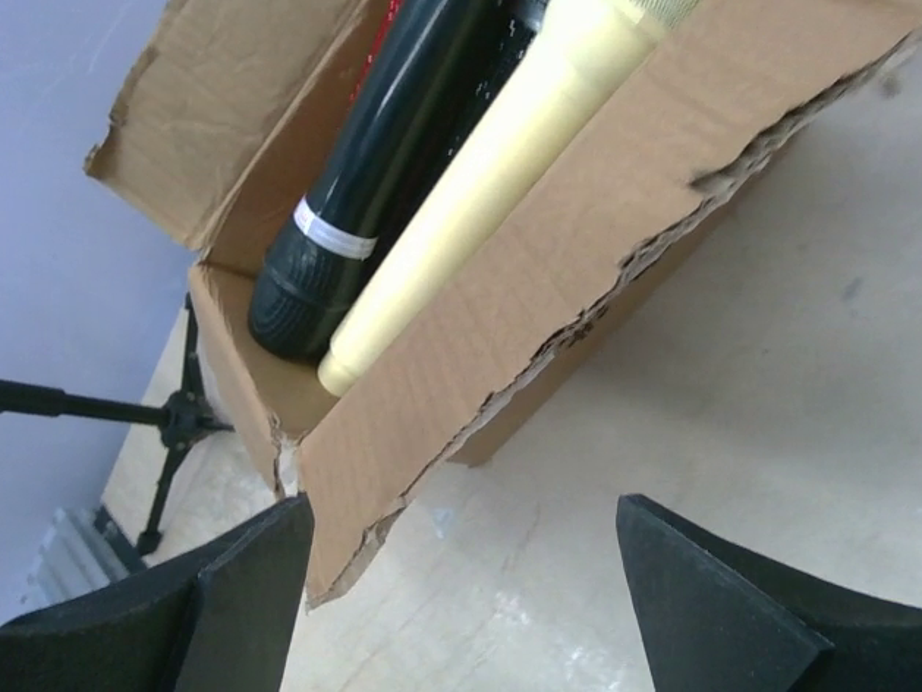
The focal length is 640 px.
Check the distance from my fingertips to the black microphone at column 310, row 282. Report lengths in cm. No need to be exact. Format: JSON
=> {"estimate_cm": 16}
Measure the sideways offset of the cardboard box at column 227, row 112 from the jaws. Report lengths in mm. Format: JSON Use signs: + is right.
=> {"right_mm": -108}
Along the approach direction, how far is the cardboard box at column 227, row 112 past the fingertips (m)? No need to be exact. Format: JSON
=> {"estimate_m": 0.21}
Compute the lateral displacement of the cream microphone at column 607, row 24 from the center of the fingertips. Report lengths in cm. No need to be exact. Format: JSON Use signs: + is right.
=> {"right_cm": 4}
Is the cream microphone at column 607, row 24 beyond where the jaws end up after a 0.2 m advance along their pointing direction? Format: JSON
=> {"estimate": false}
